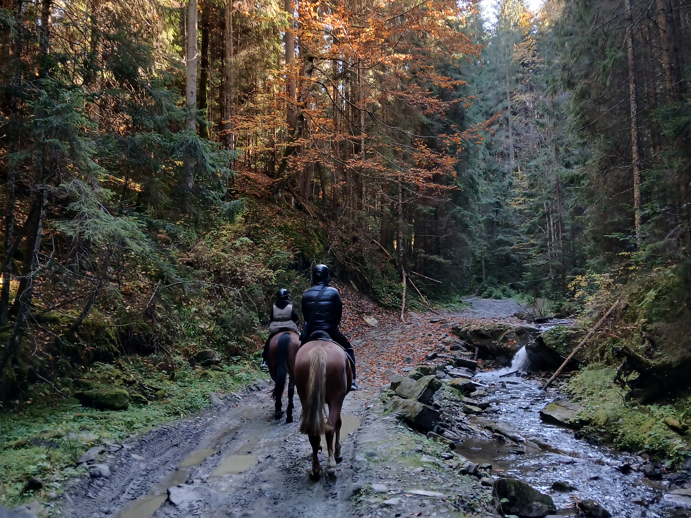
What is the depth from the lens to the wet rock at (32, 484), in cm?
436.3
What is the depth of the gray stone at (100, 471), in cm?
499.2
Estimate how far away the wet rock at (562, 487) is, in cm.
629.7
